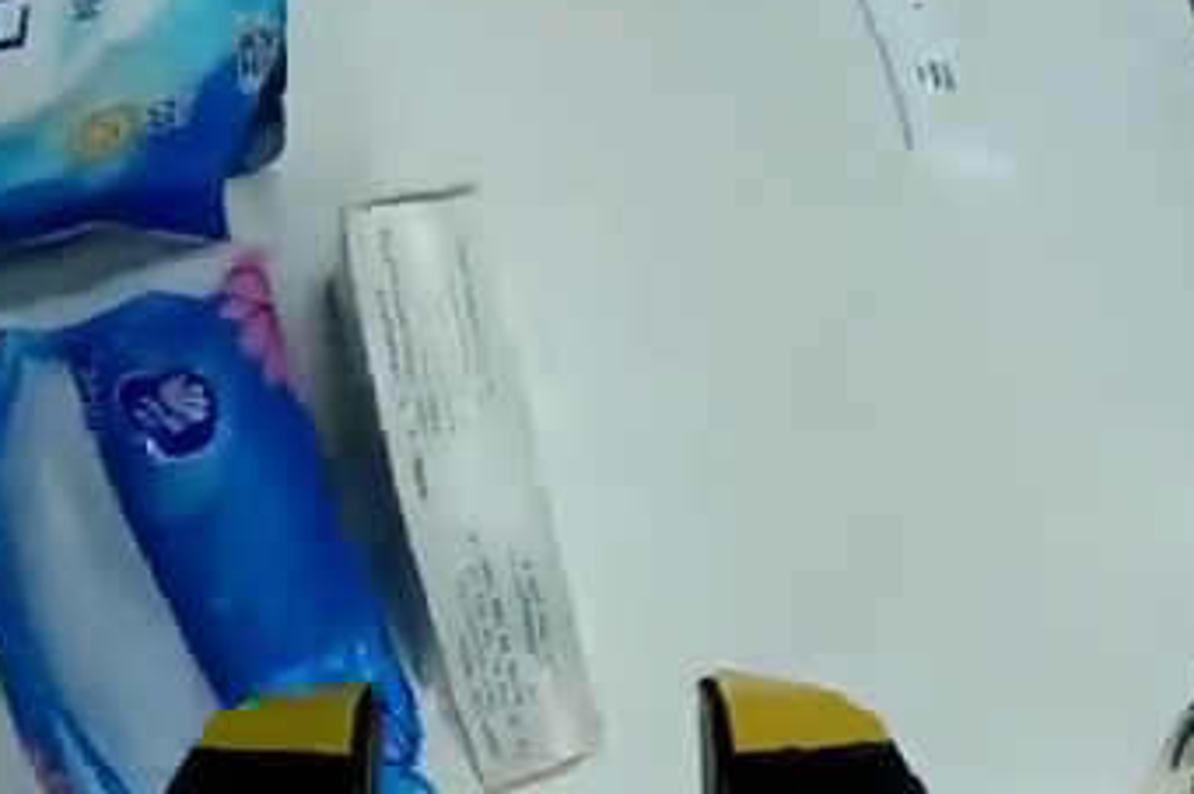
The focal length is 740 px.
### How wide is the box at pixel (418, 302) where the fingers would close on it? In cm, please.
Looks like 2.6 cm.

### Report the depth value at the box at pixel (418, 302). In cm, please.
Depth: 13.0 cm.

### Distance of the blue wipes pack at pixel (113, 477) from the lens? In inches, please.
I'd estimate 4.4 in.

